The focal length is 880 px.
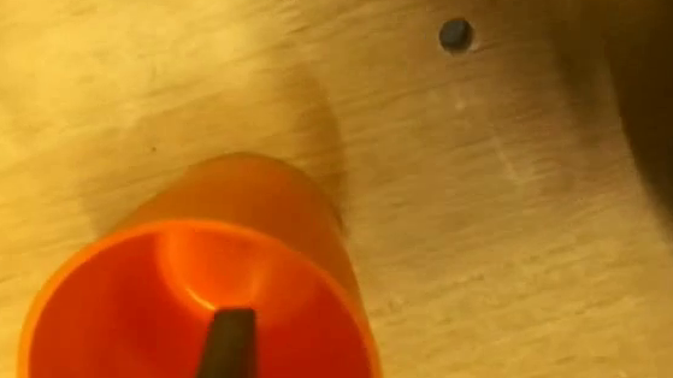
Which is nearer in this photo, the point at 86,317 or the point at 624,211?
the point at 86,317

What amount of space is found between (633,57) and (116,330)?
15.9 centimetres

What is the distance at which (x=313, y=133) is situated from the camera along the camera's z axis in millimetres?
254

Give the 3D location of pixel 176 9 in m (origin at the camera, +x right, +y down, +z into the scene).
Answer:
(-0.044, -0.049, 0.245)

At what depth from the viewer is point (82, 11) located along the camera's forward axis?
0.246 metres

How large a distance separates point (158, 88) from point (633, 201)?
0.141 meters

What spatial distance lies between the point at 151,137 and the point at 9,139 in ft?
0.137

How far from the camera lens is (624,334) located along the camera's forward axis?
0.887ft

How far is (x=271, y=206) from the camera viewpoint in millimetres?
201

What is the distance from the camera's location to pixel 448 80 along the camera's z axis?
0.249 m

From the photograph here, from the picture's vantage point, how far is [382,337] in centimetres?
27.4

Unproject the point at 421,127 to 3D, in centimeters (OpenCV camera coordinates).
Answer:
(2.4, -1.7, 25.3)

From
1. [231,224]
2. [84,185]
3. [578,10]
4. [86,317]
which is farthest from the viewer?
[84,185]

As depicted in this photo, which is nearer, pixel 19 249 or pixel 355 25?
pixel 355 25

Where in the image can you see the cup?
(312, 352)

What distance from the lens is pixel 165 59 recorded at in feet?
0.818

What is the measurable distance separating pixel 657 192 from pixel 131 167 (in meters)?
0.153

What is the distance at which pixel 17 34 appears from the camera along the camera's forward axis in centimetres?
24.9
